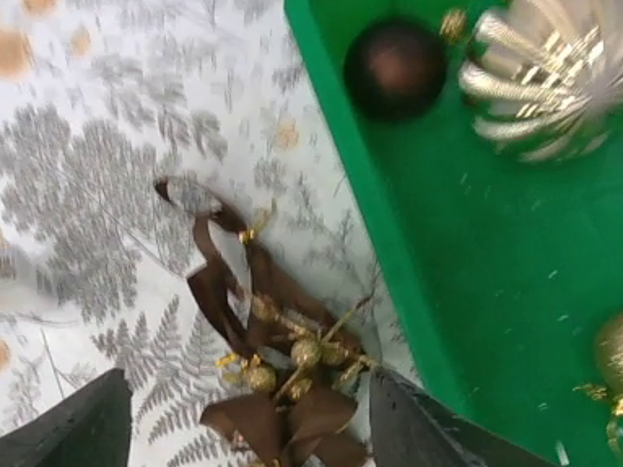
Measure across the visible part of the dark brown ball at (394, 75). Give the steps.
True size ≈ 4.6 cm
Endpoints: (394, 17), (394, 122)
Size in pixels = 122 - 17 = 105 px
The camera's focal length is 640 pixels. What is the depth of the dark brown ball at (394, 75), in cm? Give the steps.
Distance from the camera = focal length × true size / size in pixels = 640 × 4.6 / 105 = 28.0 cm
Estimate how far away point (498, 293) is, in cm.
29.6
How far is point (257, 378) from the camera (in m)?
0.301
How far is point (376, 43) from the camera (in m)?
0.282
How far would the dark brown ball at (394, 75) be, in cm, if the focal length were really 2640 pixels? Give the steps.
Distance from the camera = focal length × true size / size in pixels = 2640 × 4.6 / 105 = 115.7 cm
